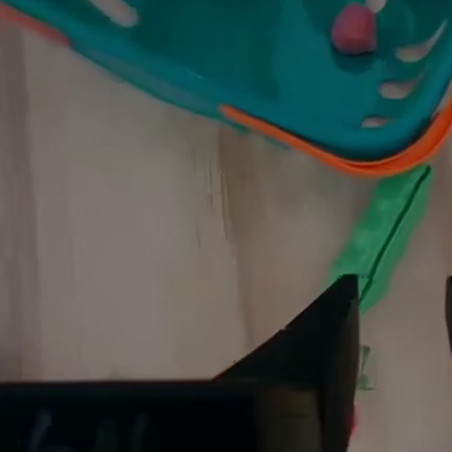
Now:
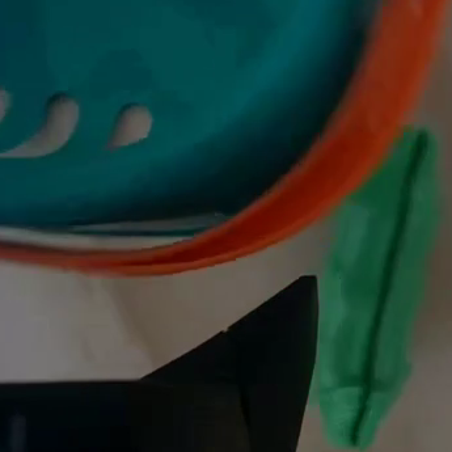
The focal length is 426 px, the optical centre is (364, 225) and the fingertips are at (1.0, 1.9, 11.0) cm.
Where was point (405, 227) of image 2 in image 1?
[409, 207]
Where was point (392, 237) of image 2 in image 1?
[402, 210]
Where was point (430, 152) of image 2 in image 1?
[429, 176]
